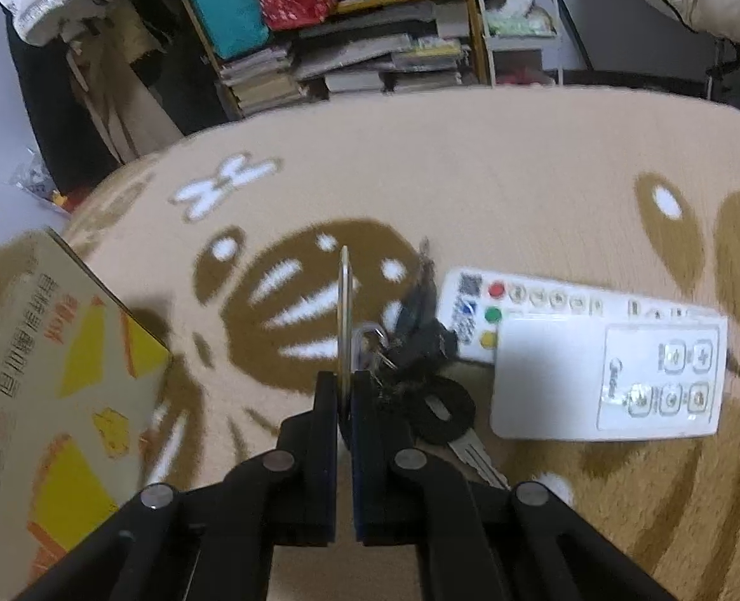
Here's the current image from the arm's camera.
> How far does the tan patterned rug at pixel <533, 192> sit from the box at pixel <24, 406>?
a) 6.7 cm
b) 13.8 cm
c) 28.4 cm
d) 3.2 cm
c
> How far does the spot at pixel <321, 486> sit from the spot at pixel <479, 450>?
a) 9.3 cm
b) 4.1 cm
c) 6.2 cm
a
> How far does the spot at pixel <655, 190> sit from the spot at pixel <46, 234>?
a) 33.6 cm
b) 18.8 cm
a
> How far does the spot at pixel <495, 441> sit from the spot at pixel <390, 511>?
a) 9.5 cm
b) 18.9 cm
a
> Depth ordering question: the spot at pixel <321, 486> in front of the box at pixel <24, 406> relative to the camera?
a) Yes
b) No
a
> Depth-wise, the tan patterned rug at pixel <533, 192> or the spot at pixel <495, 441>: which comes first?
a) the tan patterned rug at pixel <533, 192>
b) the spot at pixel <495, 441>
b
